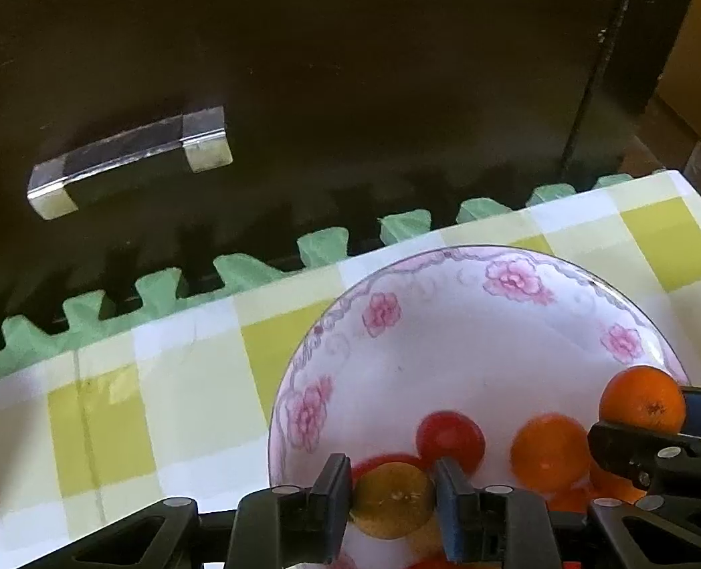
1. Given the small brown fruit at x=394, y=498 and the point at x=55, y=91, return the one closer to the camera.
small brown fruit at x=394, y=498
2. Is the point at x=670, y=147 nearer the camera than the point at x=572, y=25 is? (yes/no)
No
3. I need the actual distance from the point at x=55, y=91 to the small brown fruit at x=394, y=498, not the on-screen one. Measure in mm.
197
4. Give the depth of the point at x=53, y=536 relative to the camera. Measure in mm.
188
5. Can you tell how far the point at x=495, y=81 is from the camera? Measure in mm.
221
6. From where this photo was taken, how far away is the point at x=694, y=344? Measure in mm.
229
